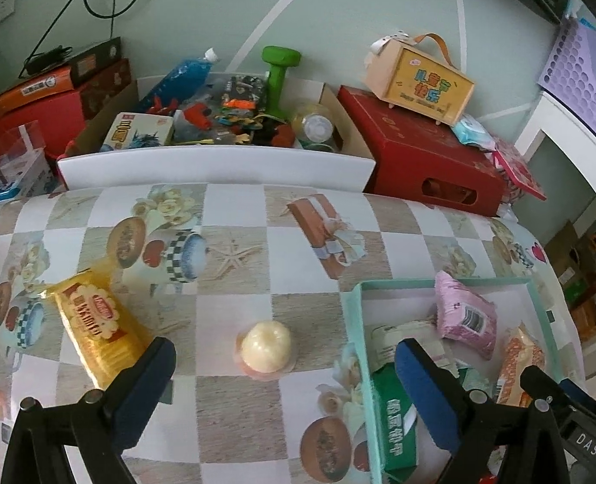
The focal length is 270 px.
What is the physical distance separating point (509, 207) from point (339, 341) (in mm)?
619

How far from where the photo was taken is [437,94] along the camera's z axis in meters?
0.430

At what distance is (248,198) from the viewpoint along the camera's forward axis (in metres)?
0.265

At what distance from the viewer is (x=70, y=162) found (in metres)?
0.227

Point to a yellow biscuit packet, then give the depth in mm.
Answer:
(100, 327), 129 mm

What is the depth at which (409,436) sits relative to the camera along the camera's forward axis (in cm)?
12.0

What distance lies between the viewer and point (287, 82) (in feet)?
1.580

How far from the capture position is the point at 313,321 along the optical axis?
210mm

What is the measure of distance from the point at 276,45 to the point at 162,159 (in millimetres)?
358

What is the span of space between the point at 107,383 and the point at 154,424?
0.150ft

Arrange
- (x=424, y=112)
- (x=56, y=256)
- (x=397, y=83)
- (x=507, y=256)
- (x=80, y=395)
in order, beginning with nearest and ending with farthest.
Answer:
(x=80, y=395)
(x=56, y=256)
(x=507, y=256)
(x=397, y=83)
(x=424, y=112)

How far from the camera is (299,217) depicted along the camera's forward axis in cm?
26.5

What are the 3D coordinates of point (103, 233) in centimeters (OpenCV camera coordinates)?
(-18.3, -1.2, 20.4)

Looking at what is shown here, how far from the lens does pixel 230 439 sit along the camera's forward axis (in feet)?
0.458

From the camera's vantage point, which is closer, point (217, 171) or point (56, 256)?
point (56, 256)

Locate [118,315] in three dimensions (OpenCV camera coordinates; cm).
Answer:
(-11.9, 4.6, 14.2)

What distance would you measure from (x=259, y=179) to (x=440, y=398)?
27.9cm

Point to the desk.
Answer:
[237,405]

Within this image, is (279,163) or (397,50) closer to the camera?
(279,163)
